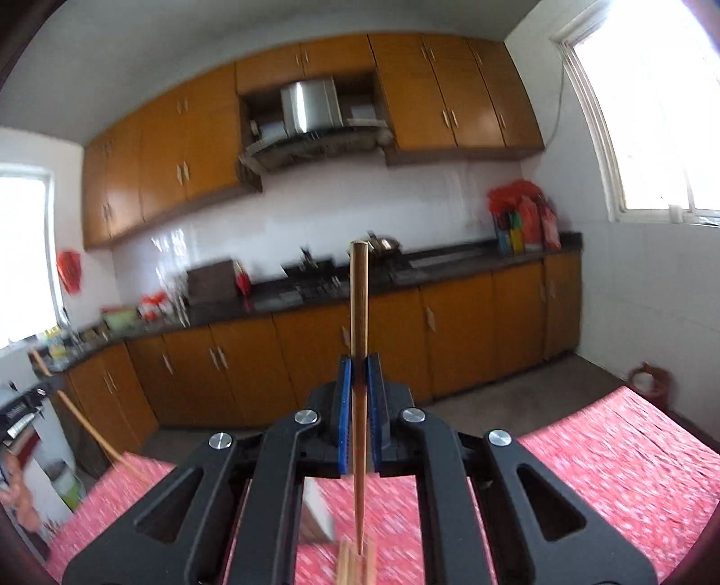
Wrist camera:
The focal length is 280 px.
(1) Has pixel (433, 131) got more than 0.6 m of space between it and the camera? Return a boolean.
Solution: true
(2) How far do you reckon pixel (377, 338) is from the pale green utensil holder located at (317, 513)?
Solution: 1.17 m
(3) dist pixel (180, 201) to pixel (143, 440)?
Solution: 1.63 m
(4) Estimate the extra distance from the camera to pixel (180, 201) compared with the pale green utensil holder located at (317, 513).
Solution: 1.16 m
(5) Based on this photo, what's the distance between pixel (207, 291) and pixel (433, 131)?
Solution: 1.87 m
